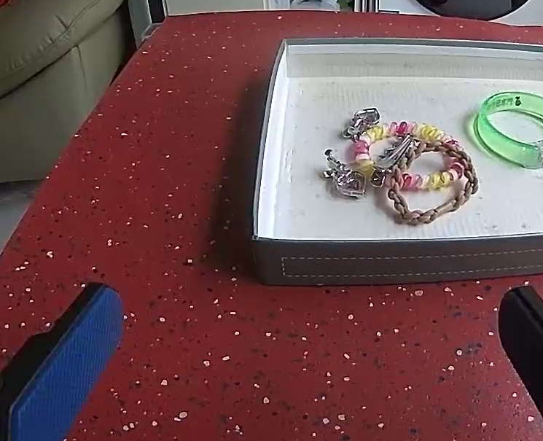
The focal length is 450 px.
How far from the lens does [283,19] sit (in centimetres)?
46.0

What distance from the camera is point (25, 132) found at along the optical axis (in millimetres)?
877

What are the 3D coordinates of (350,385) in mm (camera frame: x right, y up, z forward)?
(34, -74, 188)

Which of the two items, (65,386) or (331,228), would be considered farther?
(331,228)

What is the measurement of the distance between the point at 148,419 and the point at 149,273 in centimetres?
8.4

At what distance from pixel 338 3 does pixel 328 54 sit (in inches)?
41.01

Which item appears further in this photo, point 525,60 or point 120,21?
point 120,21

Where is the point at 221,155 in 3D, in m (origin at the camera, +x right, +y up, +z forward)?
(-0.034, 0.044, 0.305)

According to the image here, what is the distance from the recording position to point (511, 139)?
25.8cm

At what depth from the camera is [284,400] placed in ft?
0.613

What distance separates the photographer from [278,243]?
0.201 meters

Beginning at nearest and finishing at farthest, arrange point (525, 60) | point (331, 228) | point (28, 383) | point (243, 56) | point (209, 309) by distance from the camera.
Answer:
point (28, 383), point (209, 309), point (331, 228), point (525, 60), point (243, 56)

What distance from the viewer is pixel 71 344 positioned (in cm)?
8.9

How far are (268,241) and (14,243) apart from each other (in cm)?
18.2

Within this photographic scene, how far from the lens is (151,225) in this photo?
0.267 metres

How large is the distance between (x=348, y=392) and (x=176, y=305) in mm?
96

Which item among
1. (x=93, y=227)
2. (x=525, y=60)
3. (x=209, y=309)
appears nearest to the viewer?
(x=209, y=309)

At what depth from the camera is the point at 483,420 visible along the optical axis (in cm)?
16.7

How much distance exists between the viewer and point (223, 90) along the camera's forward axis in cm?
36.5

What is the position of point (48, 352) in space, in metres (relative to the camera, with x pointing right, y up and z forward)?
(-0.046, -0.028, 0.082)

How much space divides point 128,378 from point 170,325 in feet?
0.115

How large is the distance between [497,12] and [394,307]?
4.187 ft
